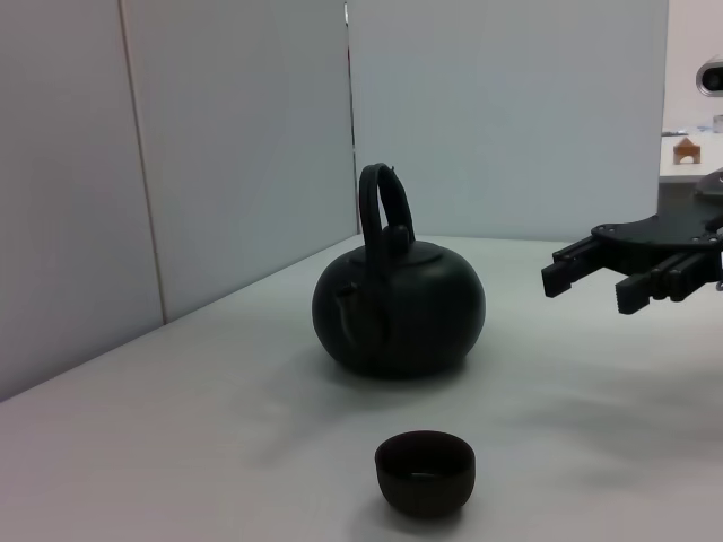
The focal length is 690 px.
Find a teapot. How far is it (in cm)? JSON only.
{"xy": [398, 305], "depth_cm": 47.5}
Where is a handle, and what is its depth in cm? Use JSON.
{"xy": [380, 177], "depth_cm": 51.2}
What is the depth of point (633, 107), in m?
0.808
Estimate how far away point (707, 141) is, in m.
2.001
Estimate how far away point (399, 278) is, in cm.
48.0
